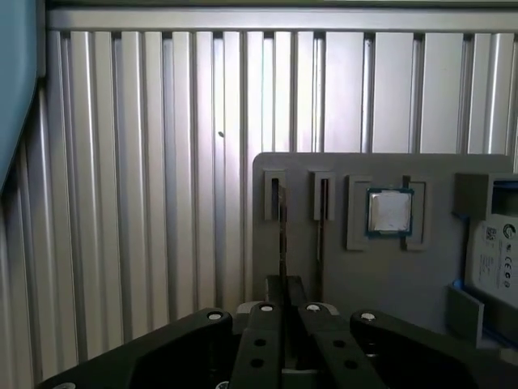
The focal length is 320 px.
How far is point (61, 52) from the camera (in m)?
0.247
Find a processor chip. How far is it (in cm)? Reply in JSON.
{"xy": [391, 212], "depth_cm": 24.1}
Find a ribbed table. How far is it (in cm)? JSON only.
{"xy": [145, 203], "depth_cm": 25.9}
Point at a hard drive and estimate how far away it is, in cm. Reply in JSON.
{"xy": [498, 251], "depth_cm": 21.7}
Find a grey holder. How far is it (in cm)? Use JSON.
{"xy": [380, 284], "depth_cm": 25.7}
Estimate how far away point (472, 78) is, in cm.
25.0
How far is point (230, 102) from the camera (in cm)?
25.1
